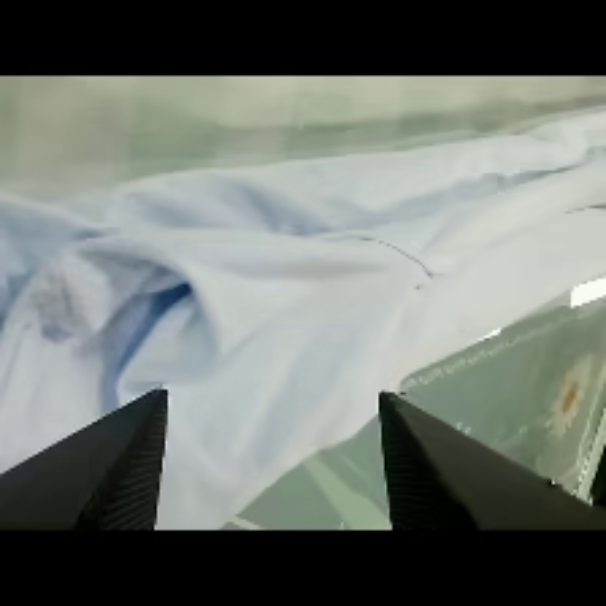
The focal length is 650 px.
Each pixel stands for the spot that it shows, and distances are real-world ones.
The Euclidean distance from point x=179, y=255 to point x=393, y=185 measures 0.140 meters.
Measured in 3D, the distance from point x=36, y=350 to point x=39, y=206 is 0.049 meters.
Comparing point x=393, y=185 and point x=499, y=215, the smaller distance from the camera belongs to point x=393, y=185.
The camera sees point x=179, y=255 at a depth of 0.247 meters.
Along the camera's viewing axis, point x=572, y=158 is 0.498 meters out.
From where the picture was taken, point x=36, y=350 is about 0.220 meters away.
